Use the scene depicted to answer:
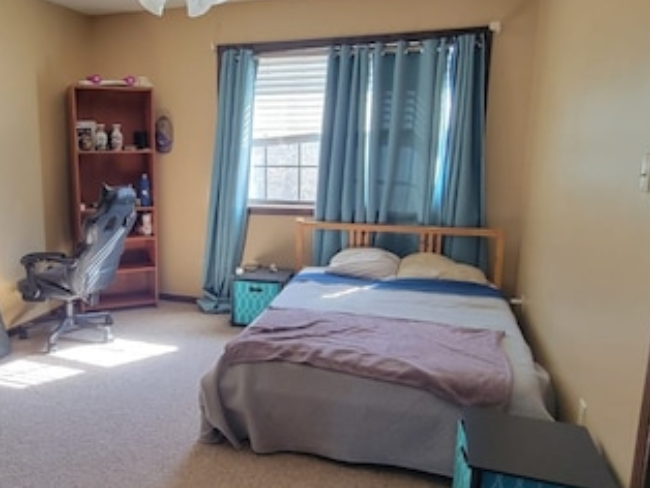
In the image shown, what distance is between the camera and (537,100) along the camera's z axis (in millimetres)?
3939

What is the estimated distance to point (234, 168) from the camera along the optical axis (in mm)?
4377

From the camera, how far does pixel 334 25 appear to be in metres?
4.23

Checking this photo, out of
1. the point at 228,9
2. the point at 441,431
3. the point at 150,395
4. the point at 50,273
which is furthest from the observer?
the point at 228,9

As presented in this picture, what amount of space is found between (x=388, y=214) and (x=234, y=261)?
1235mm

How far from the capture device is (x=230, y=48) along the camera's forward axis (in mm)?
4281

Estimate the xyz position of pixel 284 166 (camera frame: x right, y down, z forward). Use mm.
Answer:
(-366, -630, 4564)

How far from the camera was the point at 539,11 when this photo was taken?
4.01 meters

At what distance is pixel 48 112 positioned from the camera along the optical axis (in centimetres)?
400

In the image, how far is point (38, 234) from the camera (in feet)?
13.0

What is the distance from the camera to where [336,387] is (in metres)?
2.49

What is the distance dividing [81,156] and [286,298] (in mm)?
2253

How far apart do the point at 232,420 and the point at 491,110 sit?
2.81 meters

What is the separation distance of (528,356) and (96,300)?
10.1ft

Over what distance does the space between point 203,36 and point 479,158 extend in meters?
2.24

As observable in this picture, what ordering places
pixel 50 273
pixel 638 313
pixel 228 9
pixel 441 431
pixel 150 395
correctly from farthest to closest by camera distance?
pixel 228 9 → pixel 50 273 → pixel 150 395 → pixel 441 431 → pixel 638 313

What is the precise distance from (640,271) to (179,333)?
292 centimetres

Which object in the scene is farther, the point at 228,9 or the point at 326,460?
the point at 228,9

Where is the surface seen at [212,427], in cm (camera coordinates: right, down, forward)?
(-55, 87, 260)

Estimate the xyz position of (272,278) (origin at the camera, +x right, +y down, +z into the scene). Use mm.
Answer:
(-431, 255, 4220)

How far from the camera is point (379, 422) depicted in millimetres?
2475

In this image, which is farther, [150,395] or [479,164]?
[479,164]
